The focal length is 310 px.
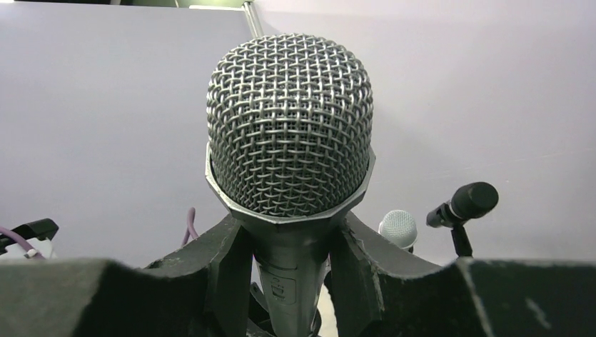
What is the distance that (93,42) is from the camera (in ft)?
2.539

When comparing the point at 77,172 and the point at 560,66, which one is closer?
the point at 560,66

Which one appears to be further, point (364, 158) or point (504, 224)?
point (504, 224)

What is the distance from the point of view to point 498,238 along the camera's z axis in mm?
668

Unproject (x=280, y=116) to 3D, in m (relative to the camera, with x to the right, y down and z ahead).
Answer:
(-0.004, -0.011, 0.068)

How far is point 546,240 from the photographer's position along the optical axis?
0.601 meters

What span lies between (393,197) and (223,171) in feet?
2.696

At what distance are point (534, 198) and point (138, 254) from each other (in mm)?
885

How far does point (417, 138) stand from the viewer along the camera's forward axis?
75.1 centimetres

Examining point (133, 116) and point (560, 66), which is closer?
point (560, 66)

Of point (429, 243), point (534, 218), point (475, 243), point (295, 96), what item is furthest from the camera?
point (429, 243)

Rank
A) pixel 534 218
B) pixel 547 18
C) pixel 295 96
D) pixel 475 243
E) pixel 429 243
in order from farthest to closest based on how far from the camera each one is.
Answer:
pixel 429 243 > pixel 475 243 > pixel 534 218 > pixel 547 18 > pixel 295 96

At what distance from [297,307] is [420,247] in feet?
2.552

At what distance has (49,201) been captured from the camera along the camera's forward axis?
0.674 m

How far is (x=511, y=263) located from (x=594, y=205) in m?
0.703

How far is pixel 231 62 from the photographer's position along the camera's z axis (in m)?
0.074

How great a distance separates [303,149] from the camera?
0.070m

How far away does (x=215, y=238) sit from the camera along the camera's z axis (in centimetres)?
9.3

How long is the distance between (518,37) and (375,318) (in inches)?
26.66

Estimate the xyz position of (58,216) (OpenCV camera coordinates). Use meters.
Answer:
(-0.537, 0.108, 0.679)

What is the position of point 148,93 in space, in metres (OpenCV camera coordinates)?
(-0.407, -0.206, 0.835)

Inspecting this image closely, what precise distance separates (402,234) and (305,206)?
333 millimetres

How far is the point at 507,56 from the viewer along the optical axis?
574mm
